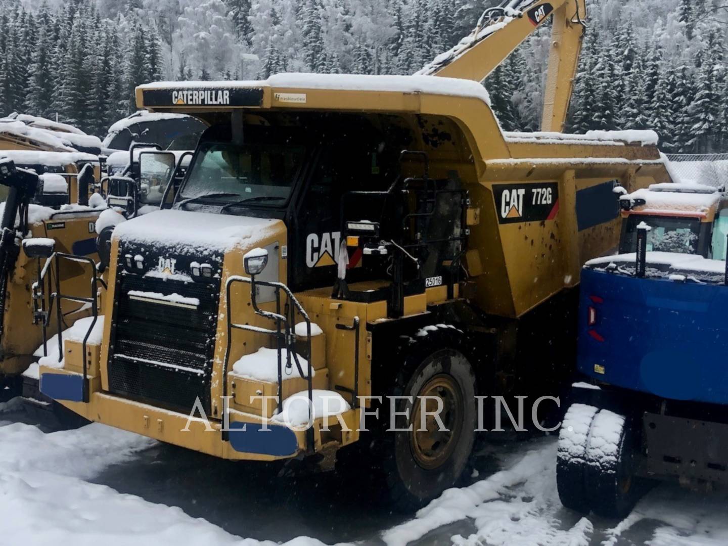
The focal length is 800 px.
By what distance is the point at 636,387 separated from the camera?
628 centimetres

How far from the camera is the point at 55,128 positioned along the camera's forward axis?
19266 millimetres

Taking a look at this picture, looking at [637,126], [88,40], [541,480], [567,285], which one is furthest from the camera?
[88,40]

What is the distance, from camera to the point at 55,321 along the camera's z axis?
8.32 meters

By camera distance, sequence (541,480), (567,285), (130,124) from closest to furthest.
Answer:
(541,480)
(567,285)
(130,124)

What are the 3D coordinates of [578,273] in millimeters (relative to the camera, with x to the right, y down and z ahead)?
(2242, 8, 8430)

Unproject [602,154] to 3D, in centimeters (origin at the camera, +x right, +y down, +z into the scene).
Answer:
(263, -130, 886)

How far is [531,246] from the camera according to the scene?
7.51 meters

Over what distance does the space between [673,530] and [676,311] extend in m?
1.64

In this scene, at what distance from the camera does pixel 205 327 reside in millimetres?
5711

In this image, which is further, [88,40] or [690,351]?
[88,40]

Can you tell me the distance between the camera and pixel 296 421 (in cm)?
525

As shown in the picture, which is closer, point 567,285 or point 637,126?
point 567,285

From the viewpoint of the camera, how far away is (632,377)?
20.6ft

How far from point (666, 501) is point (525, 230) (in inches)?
102

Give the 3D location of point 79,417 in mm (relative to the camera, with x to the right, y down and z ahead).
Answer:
(-2775, 1411, 7840)

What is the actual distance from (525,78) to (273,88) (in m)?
55.3

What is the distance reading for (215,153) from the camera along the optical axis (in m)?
6.75

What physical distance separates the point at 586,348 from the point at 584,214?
230cm

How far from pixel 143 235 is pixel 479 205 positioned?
2.77 metres

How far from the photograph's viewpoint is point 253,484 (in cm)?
670

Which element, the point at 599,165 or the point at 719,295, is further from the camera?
the point at 599,165

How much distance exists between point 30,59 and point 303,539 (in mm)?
65981
